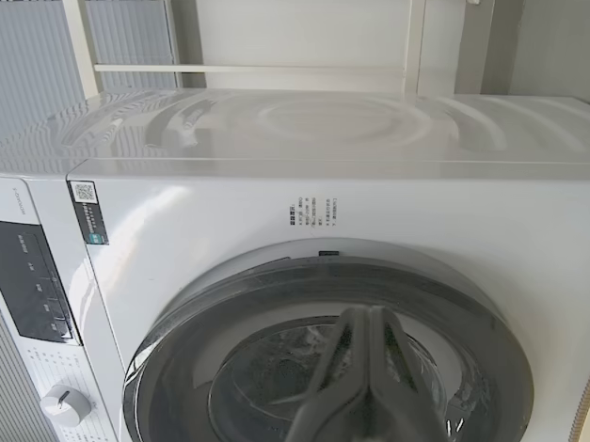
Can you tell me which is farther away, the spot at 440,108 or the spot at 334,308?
spot at 440,108
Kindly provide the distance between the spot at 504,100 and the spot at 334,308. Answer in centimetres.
48.2
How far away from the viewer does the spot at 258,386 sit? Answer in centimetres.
56.3
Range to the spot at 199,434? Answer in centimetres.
55.9
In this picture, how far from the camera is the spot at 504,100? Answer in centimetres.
70.0
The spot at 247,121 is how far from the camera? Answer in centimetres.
59.9
